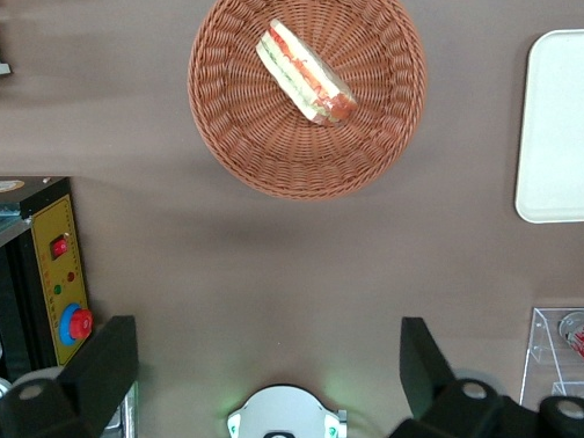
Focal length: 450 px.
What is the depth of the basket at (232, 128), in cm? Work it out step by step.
Actual span ≈ 29.1 cm
Edge pixels: (188, 79), (425, 79)
Span in pixels = 425 - 188 = 237 px
Depth = focal length * actual span / span in pixels = 450 * 29.1 / 237 = 55.3 cm
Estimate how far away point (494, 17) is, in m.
0.578
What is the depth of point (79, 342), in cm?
65.3
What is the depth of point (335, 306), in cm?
70.3
